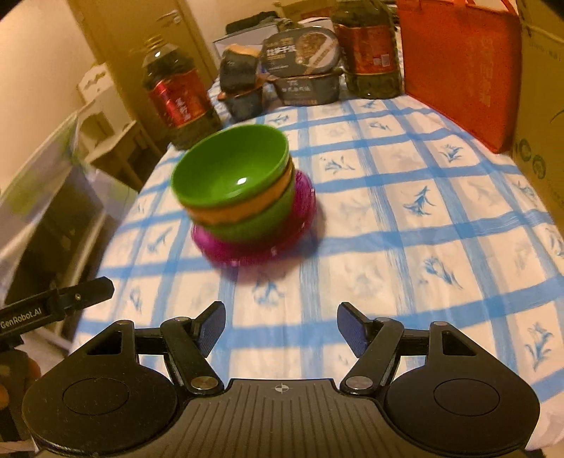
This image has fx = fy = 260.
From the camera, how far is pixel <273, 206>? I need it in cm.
About 28.7 cm from the camera.

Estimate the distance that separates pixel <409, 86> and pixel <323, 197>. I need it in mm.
Just about 438 mm.

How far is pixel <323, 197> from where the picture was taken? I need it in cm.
Roughly 39.5 cm from the viewpoint.

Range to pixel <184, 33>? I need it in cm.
I'd estimate 132.9 cm.

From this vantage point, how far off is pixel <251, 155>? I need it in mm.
Its depth is about 350 mm.

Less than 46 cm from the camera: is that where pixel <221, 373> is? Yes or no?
Yes

